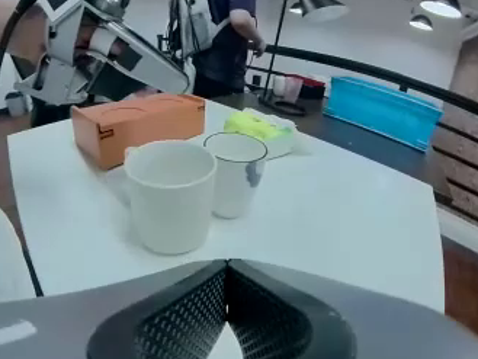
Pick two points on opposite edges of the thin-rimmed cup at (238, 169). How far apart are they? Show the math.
Physical size ≈ 10.6 cm
Endpoints: (232, 133), (245, 211)
Apparent size = sqrt((245 - 232)^2 + (211 - 133)^2) = 79 px
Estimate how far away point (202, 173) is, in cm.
24.5
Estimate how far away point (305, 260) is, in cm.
23.4
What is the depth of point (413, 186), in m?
0.390
